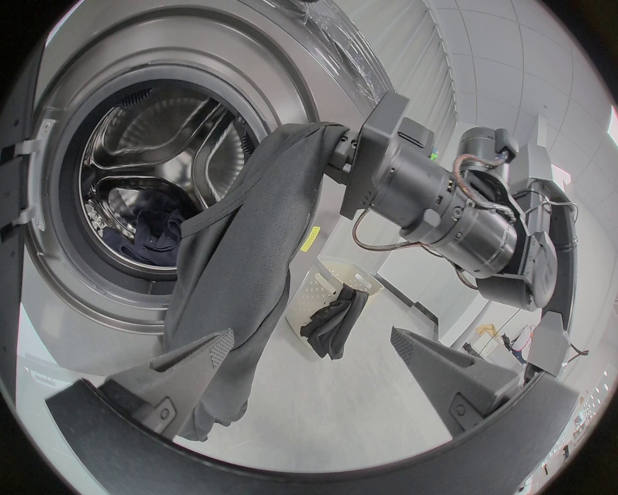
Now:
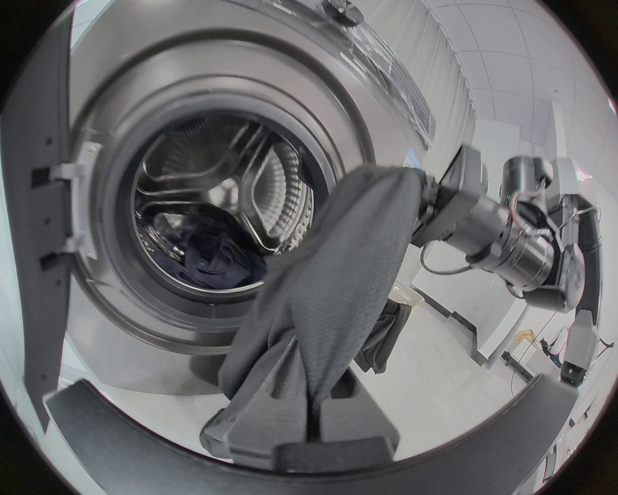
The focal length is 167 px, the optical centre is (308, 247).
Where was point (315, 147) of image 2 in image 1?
[252, 118]
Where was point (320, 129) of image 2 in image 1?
[261, 99]
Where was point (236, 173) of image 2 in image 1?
[191, 147]
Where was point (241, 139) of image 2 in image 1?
[200, 112]
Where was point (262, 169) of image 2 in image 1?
[219, 143]
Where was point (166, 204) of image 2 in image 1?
[121, 178]
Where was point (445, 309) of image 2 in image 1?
[408, 299]
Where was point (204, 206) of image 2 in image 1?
[157, 181]
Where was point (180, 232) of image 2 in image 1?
[133, 208]
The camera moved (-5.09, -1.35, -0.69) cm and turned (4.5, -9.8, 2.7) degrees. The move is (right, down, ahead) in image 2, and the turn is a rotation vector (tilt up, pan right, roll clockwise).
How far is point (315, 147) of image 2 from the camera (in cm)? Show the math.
Same point in image 1: (252, 118)
Lens distortion: too large to triangulate
Depth by eye ≈ 18.3 cm
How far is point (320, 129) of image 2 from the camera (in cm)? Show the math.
Same point in image 1: (261, 99)
Lens distortion: too large to triangulate
Depth by eye ≈ 18.3 cm
